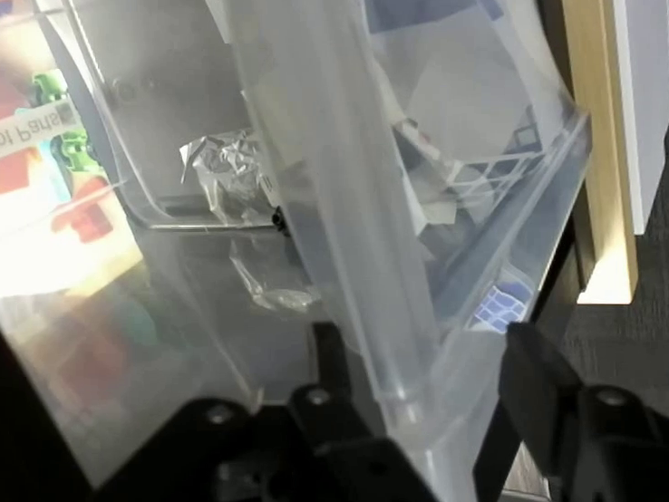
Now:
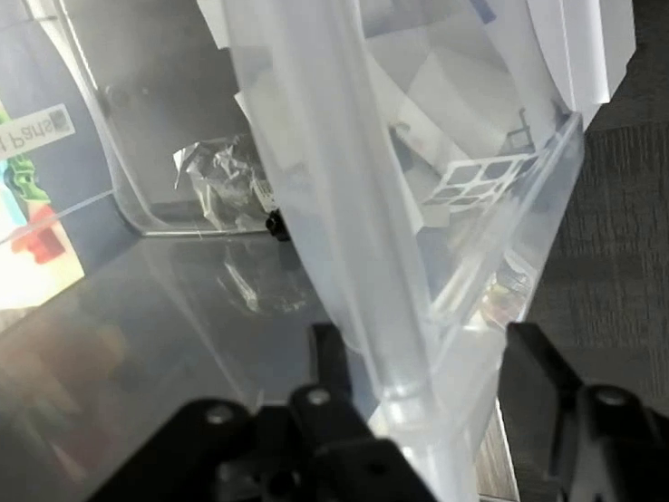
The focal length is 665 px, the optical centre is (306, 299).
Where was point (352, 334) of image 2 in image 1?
moved
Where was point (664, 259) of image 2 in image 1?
out of view
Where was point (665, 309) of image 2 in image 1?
out of view
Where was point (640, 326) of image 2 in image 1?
out of view
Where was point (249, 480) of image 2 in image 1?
on the gripper
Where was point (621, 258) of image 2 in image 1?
out of view
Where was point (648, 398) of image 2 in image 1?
out of view
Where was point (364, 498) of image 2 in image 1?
on the gripper
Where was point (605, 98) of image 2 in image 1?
out of view
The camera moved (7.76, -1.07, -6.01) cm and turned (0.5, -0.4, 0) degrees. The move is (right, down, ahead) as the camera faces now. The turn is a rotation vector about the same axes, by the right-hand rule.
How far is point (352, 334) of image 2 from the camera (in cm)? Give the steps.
Match in image 1: it moved, so can't triangulate
Estimated depth: about 13.9 cm
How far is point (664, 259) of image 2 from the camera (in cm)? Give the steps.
Match in image 1: out of view, so can't triangulate
Estimated depth: about 132.6 cm
